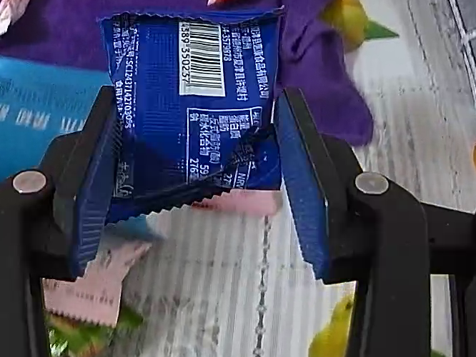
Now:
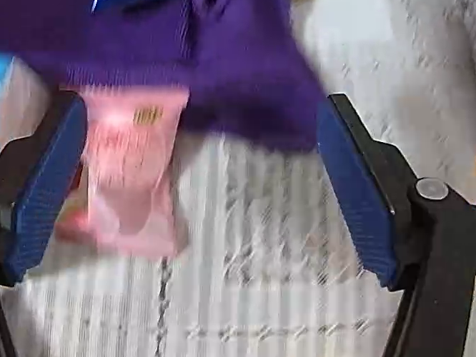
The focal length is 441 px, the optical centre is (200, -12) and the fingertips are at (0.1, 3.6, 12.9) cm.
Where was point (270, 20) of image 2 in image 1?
[332, 62]
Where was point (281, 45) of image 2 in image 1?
[339, 78]
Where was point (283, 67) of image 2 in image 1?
[340, 92]
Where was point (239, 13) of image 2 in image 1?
[313, 57]
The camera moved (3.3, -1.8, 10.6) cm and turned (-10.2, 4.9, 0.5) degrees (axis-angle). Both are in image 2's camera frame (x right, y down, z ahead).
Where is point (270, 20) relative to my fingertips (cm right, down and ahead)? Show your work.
Match in image 1: (332, 62)
Lens distortion: too large to triangulate
Depth ≈ 18.9 cm
Right of the camera = (x - centre x) * depth / focal length = (270 - 200) * 18.9 / 441 = 3.0 cm
Down from the camera = (y - centre y) * depth / focal length = (20 - (-12)) * 18.9 / 441 = 1.4 cm
Offset = (right, down, depth) - fingertips = (3.0, 1.4, 18.9) - (0.1, 3.6, 12.9) = (2.9, -2.2, 6.0) cm
If I closed now, would that point be between the fingertips? no
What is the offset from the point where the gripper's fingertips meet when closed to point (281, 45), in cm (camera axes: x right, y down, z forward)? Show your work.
Match in image 1: (339, 78)
Lens distortion: too large to triangulate
Depth ≈ 18.5 cm
Right of the camera = (x - centre x) * depth / focal length = (281 - 200) * 18.5 / 441 = 3.4 cm
Down from the camera = (y - centre y) * depth / focal length = (45 - (-12)) * 18.5 / 441 = 2.4 cm
Offset = (right, down, depth) - fingertips = (3.4, 2.4, 18.5) - (0.1, 3.6, 12.9) = (3.3, -1.2, 5.6) cm
If I closed now, would that point be between the fingertips? no
